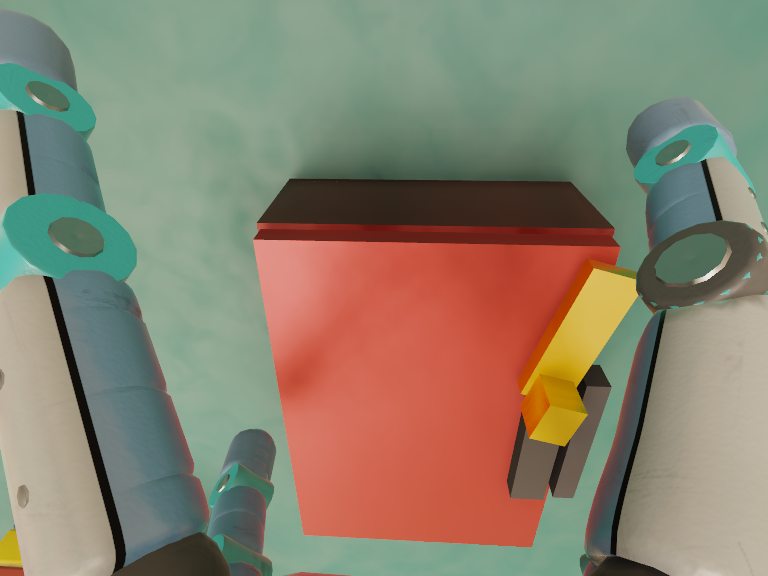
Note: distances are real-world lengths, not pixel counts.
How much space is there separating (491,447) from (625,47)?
15.0 centimetres

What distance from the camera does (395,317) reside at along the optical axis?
147 millimetres

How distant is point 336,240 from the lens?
135 millimetres

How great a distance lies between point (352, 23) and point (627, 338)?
0.178 meters

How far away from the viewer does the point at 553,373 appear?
5.74 inches

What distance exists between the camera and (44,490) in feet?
0.136

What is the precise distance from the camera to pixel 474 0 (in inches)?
5.73

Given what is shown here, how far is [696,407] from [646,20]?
150 millimetres

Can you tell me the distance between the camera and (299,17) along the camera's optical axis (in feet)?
0.495

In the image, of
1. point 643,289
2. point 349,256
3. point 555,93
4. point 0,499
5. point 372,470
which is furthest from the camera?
point 0,499

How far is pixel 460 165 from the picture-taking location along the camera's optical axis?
0.569 ft

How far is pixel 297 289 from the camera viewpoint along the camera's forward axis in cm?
14.4

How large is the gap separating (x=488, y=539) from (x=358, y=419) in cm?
9.6

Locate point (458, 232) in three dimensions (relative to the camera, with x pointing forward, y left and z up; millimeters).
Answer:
(139, -23, 17)

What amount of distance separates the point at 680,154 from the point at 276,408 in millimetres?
223

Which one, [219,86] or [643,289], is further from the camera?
[219,86]

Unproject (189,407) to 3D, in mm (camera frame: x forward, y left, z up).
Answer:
(251, 109, -67)

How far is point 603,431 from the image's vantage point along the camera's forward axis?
9.59 inches

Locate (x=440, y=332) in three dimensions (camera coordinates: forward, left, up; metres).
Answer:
(0.149, -0.019, -0.015)

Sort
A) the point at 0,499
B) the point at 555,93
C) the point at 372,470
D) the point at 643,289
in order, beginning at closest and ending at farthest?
the point at 643,289
the point at 555,93
the point at 372,470
the point at 0,499

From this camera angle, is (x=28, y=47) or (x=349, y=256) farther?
(x=349, y=256)

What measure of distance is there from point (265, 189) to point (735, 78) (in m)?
0.173

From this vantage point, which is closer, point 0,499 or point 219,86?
point 219,86
